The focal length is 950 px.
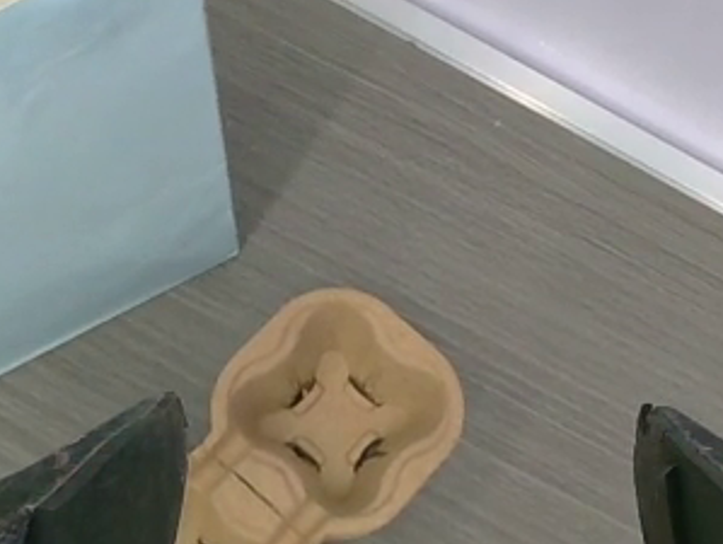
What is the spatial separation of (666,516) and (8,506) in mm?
84

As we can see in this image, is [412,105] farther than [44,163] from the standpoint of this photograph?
Yes

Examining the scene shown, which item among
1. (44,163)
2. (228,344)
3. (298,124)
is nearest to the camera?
(44,163)

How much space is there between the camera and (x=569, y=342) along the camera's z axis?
528mm

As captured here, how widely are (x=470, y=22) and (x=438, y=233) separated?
0.15 metres

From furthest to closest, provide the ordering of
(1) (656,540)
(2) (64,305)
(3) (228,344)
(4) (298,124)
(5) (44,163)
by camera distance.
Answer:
(4) (298,124) → (3) (228,344) → (2) (64,305) → (5) (44,163) → (1) (656,540)

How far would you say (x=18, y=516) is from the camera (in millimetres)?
95

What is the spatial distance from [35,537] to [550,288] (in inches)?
18.37

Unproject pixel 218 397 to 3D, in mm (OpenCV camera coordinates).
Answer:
(-65, 58, 437)

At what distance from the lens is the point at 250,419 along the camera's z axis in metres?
0.46

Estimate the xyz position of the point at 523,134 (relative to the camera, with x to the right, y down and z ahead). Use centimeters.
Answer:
(9.9, -8.3, 57.3)

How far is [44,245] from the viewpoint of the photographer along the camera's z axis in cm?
40.3

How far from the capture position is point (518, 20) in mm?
584

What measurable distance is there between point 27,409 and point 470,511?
0.23m

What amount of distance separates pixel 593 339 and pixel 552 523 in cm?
10.7

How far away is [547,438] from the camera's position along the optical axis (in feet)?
1.67

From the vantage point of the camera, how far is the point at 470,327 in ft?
1.73

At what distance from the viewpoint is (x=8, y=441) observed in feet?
1.60

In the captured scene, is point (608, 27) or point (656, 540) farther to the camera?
point (608, 27)

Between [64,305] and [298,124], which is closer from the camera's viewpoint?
[64,305]

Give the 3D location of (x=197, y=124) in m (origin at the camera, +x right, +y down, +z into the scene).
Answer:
(-0.066, -0.059, 0.391)

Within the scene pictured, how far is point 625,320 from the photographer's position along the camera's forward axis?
53.5cm

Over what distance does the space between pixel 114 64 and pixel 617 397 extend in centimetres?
32.8
